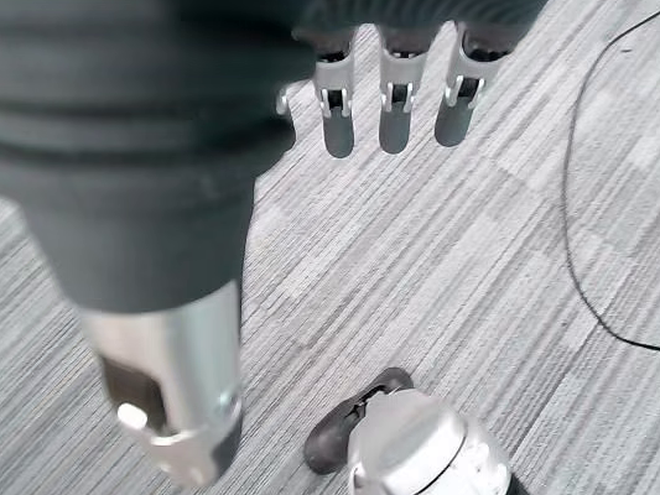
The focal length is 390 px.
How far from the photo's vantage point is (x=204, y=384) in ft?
0.249

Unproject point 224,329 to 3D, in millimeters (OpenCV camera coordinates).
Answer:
(-20, 16, 74)

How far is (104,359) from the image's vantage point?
7.1cm

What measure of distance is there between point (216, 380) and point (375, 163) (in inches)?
22.37

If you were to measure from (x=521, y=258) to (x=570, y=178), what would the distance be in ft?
0.537

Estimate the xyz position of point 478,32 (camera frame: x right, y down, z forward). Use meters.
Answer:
(0.041, -0.060, 0.112)

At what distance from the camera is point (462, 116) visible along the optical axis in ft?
0.563

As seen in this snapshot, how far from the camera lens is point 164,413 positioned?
7.6 centimetres

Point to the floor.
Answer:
(438, 290)

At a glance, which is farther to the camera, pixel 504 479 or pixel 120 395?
pixel 504 479

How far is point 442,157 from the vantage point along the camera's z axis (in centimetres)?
62.9

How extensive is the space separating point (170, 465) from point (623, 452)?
692mm

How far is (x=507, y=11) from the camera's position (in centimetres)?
8.2

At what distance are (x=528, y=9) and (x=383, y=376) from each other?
49.1 centimetres

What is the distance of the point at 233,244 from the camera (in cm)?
6.8

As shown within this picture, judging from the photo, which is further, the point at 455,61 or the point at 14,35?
the point at 455,61

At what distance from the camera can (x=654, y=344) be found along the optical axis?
1.947 ft

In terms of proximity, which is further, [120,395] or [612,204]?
[612,204]
